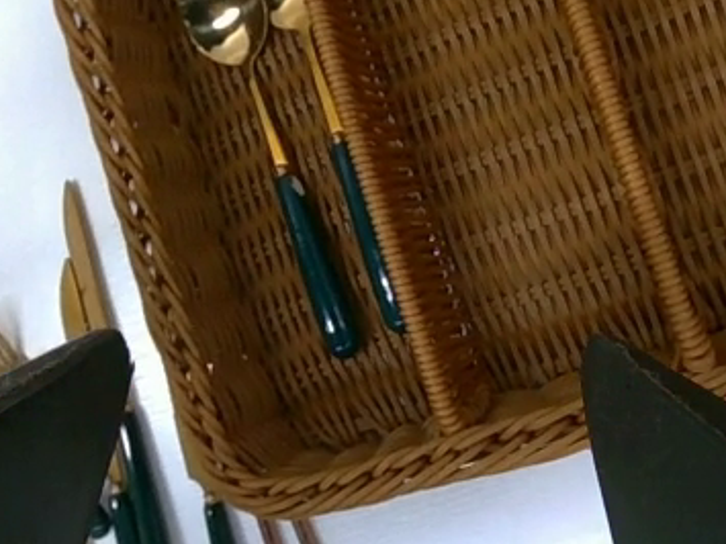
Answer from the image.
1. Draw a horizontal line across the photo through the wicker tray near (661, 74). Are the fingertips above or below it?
In the photo, the fingertips are below the wicker tray near (661, 74).
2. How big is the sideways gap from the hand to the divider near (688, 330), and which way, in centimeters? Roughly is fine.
For the divider near (688, 330): 10 cm right.
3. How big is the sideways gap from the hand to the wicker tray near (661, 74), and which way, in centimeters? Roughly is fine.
For the wicker tray near (661, 74): 11 cm right.
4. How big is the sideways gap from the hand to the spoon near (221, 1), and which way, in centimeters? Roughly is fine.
For the spoon near (221, 1): 6 cm left.
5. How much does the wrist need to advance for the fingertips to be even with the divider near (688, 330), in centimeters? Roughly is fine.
It's 6 cm.
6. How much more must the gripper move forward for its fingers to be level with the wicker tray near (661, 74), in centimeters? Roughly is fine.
17 cm from the fingertips.
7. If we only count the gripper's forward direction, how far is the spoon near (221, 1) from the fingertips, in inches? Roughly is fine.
Around 8 in to go.
